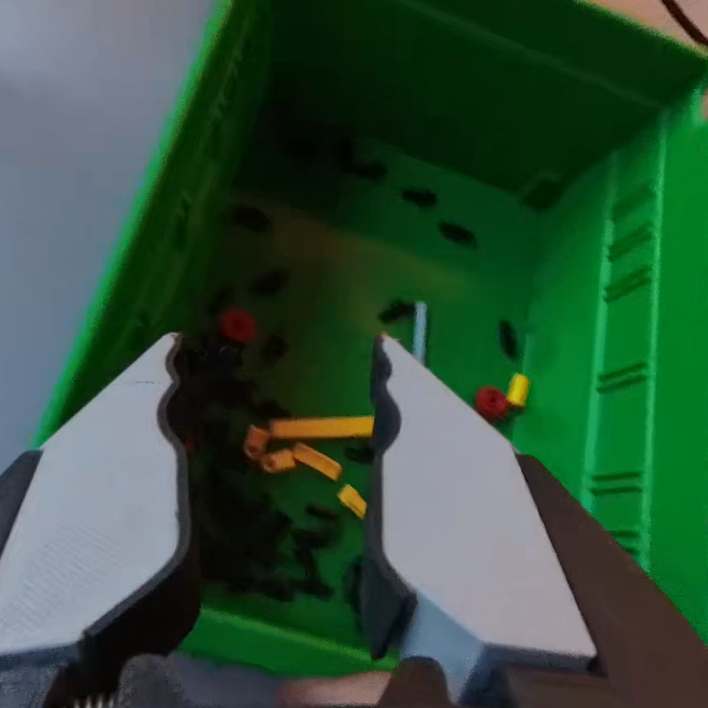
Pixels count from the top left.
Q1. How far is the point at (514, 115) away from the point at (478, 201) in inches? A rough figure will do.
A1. about 2 in

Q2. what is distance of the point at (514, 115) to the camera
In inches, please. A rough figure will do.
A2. about 12 in

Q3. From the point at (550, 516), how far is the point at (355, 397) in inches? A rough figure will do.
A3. about 7 in

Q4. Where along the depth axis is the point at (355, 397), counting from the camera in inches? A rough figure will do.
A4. about 11 in

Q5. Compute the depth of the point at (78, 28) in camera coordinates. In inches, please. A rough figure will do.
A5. about 11 in

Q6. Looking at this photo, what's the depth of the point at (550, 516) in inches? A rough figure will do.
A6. about 3 in

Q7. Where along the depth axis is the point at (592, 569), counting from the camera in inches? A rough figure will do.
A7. about 3 in

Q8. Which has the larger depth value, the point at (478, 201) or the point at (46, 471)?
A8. the point at (478, 201)

